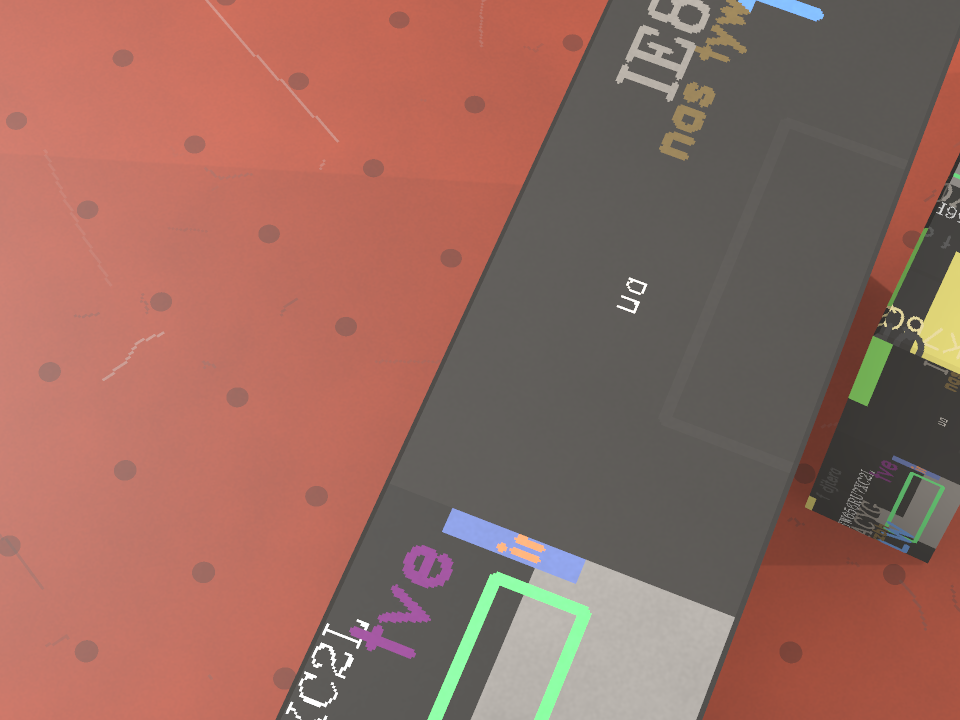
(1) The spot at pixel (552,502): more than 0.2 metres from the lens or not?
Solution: yes
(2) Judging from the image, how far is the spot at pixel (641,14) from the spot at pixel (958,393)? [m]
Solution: 0.11
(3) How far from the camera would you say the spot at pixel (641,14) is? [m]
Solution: 0.40
